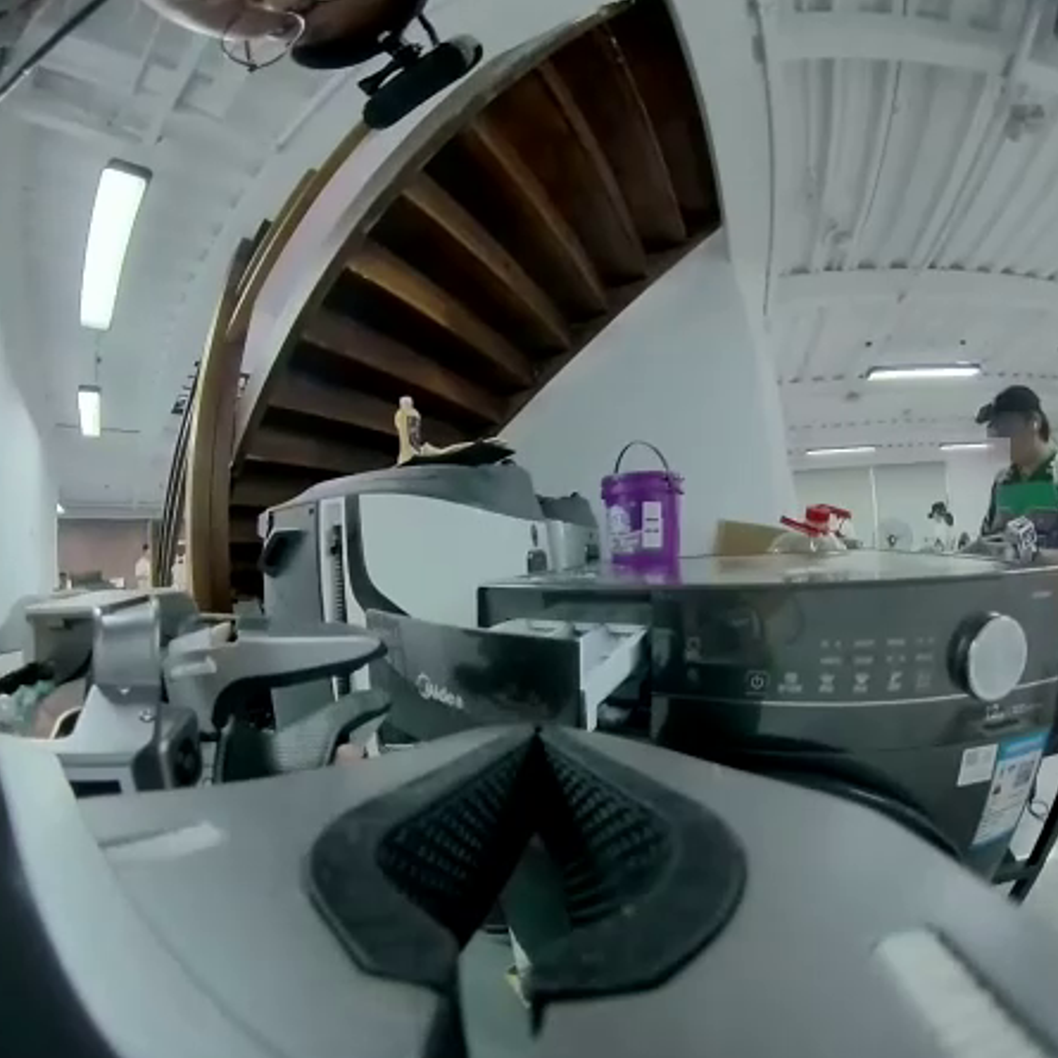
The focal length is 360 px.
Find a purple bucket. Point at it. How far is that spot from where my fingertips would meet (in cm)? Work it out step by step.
Where the fingertips would meet: at (519, 719), depth ≈ 10.7 cm
Purple bucket: at (643, 505), depth ≈ 64.1 cm
Ahead = object depth - fingertip depth = 64.1 - 10.7 = 53.4 cm
Right of the fingertips ≈ 19.2 cm
Down from the fingertips ≈ -13.7 cm
Total distance = √(ahead² + right² + down²) = √(53.4² + 19.2² + (-13.7)²) = 58.4 cm
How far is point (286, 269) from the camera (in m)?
1.01
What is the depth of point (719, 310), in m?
1.49
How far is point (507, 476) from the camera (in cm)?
75.5
